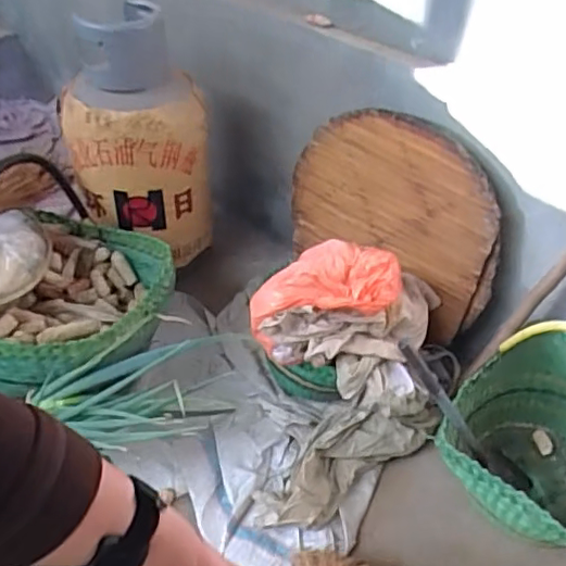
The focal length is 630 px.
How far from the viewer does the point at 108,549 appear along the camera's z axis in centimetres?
37.4

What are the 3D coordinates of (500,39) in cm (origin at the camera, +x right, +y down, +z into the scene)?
(42.6, -47.6, 122.3)

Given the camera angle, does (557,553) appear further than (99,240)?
No

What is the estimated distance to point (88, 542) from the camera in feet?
1.198

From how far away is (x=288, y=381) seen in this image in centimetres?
145.5

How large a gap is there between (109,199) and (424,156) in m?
0.773

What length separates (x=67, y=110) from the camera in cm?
157.0

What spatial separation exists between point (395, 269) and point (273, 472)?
49.0 centimetres

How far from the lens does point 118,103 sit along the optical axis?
1476 mm

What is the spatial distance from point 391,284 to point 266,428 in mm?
438

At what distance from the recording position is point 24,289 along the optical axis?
130.7cm

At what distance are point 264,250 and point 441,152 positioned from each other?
0.739 metres

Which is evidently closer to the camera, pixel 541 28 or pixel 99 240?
pixel 541 28

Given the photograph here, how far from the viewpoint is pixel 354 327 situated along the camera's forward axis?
1.220m

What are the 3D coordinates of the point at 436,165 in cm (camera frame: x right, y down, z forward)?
(31.6, -24.2, 129.3)

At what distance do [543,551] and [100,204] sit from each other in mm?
1273

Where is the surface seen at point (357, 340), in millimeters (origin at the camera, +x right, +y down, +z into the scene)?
(148, 113, 1235)

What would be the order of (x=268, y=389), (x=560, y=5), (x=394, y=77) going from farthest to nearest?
(x=268, y=389), (x=394, y=77), (x=560, y=5)

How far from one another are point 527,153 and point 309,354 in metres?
0.678

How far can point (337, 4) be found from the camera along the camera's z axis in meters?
1.351

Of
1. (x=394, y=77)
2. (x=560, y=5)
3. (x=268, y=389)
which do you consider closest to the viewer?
(x=560, y=5)

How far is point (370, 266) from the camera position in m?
1.192

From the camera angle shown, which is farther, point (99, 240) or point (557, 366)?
point (99, 240)
